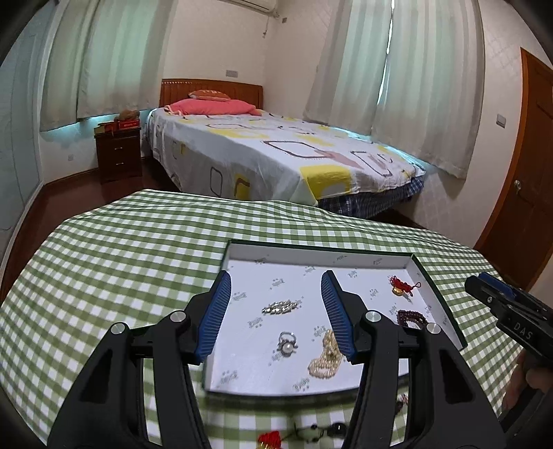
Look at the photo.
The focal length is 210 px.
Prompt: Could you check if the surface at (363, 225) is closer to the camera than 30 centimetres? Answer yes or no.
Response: no

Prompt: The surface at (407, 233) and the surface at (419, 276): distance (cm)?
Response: about 24.4 centimetres

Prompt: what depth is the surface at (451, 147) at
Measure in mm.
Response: about 1106 millimetres

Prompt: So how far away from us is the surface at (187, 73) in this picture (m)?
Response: about 1.779 metres

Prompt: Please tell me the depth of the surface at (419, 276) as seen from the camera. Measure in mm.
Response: about 306 millimetres

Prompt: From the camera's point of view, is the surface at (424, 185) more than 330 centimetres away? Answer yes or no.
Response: no

